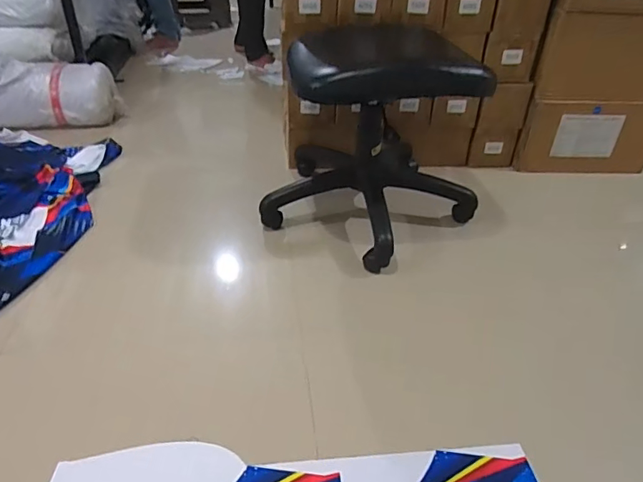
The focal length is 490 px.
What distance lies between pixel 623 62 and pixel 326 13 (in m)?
0.82

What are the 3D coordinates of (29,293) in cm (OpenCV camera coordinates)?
(-66.4, 12.0, 111.8)

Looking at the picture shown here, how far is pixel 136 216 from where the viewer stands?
142.0 centimetres

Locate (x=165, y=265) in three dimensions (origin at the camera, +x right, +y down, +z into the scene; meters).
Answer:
(-0.386, 0.060, 1.218)

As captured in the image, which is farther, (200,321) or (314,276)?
(314,276)

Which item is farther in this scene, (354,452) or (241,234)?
(241,234)

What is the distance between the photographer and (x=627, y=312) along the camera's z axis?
1.14 m

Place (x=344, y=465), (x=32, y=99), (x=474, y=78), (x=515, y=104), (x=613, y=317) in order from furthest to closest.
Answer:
1. (x=32, y=99)
2. (x=515, y=104)
3. (x=613, y=317)
4. (x=474, y=78)
5. (x=344, y=465)

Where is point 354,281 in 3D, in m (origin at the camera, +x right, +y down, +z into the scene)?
(0.079, 0.097, 1.185)

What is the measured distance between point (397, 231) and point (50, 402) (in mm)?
877

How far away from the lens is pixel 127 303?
43.33 inches

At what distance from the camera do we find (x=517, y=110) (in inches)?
58.42

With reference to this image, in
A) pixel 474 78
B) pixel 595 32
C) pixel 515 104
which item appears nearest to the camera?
pixel 474 78

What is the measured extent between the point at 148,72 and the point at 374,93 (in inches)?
80.39

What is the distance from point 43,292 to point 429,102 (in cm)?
116.5

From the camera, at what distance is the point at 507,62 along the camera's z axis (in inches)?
55.64

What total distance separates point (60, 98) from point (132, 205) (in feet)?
2.25

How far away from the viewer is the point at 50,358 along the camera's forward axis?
98.3 centimetres

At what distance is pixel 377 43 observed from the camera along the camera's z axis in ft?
4.56

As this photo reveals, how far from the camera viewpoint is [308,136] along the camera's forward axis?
61.05 inches

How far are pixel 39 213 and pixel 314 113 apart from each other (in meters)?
0.84

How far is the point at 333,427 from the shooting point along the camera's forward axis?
85.7 cm

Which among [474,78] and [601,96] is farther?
[601,96]
